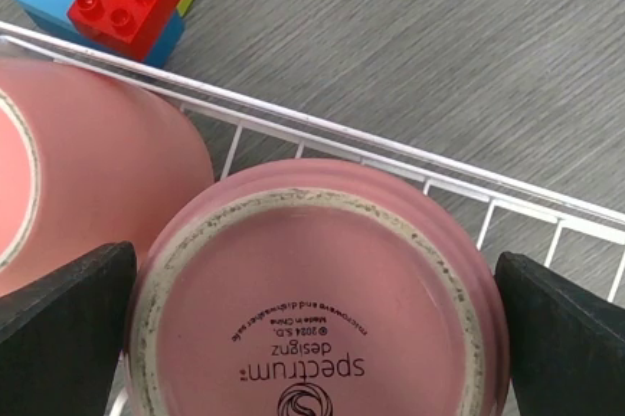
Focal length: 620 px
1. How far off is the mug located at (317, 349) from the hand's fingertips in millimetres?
Distance is 30 mm.
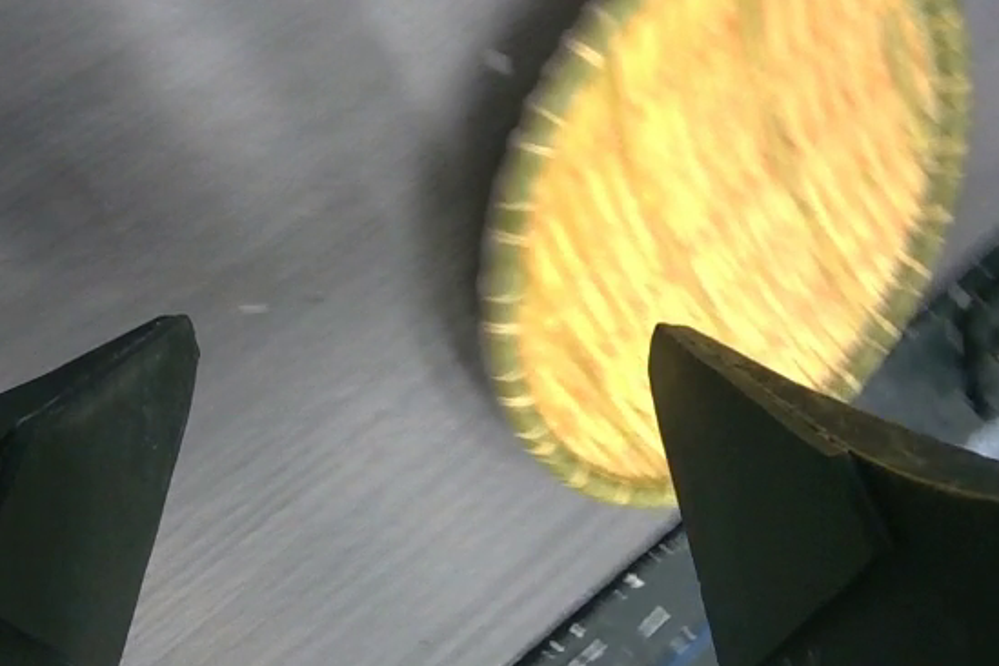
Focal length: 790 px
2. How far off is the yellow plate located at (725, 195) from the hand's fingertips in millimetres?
Distance is 119 mm.
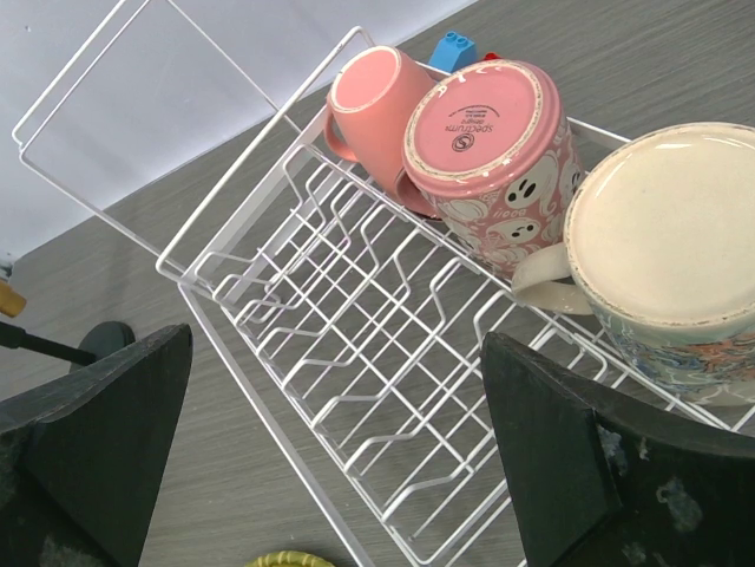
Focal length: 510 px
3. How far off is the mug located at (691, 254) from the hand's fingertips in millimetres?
Distance is 119 mm.
